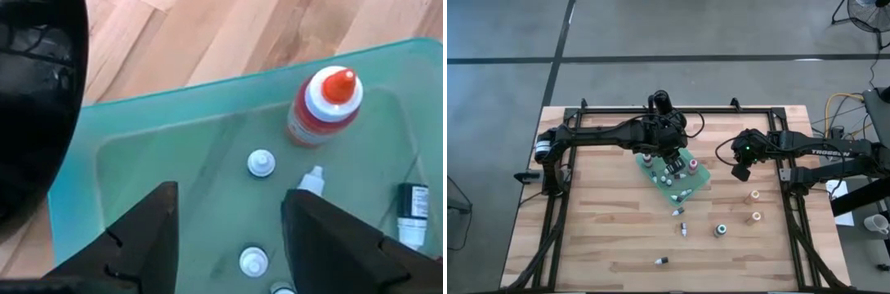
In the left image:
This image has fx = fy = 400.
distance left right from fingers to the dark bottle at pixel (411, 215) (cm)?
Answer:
My estimate is 13.0 cm right.
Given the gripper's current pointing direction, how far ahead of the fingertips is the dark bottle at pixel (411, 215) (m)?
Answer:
The dark bottle at pixel (411, 215): 0.131 m.
